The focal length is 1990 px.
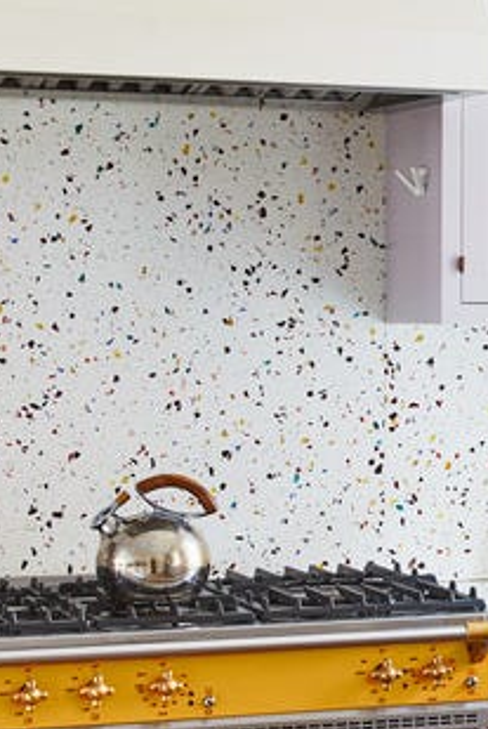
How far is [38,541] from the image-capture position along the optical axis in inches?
143

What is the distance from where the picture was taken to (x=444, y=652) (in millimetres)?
3287

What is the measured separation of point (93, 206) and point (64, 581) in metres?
0.68

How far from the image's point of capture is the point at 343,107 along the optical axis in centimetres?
375

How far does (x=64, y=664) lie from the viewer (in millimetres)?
3055

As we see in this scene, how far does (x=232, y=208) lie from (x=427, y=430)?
585 mm

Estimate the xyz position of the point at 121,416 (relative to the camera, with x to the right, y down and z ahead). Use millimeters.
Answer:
(-225, 96, 3667)

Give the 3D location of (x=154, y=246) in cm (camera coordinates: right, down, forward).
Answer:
(-16, -22, 368)

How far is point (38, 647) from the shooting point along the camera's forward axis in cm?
303

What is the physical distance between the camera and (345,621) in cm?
321

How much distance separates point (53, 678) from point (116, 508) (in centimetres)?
36

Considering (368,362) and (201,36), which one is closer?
(201,36)

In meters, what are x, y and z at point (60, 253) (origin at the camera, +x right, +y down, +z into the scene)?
(-0.33, -0.20, 3.62)

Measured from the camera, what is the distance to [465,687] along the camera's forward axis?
3303 mm

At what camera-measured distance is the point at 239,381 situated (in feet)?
12.3

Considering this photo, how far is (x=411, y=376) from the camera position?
386cm

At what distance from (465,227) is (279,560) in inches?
29.2

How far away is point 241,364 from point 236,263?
190 millimetres

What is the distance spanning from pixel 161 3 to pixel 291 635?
3.36 ft
